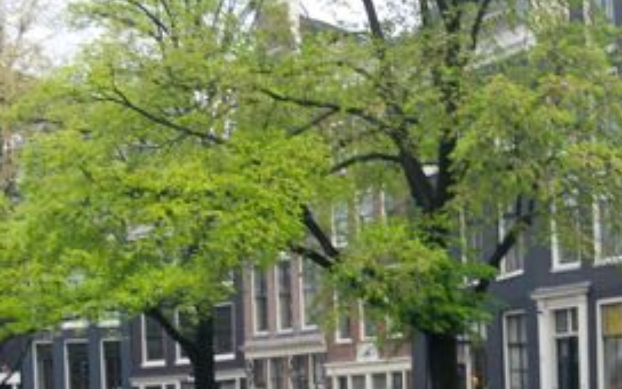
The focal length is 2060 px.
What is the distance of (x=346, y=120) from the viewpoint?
1455 inches

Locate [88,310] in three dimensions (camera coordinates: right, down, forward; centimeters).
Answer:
(-473, 245, 4406)

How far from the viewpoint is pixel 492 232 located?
4861 centimetres

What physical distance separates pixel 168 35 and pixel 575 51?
10982mm

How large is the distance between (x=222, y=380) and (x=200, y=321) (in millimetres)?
18386

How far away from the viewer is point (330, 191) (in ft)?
122

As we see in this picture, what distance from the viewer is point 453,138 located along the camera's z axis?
117ft

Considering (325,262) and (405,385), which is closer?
(325,262)

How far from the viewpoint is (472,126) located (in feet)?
110

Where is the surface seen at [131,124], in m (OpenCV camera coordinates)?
(-3.30, -1.28, 38.29)

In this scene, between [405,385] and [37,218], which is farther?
[405,385]

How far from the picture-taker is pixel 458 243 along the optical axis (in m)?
37.1

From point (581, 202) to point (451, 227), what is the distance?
8.26 ft

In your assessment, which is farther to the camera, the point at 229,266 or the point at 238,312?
the point at 238,312

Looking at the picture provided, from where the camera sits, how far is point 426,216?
36.1 m

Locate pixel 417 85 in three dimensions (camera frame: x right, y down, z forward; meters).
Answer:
(1.81, -1.85, 35.05)

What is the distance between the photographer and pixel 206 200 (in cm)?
3665

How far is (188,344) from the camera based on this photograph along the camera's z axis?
148ft

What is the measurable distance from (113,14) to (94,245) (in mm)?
4774

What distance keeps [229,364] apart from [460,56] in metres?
29.4

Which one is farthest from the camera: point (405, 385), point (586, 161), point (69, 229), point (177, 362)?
point (177, 362)

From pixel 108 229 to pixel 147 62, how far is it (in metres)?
4.71

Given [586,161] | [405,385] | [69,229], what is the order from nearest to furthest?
1. [586,161]
2. [69,229]
3. [405,385]
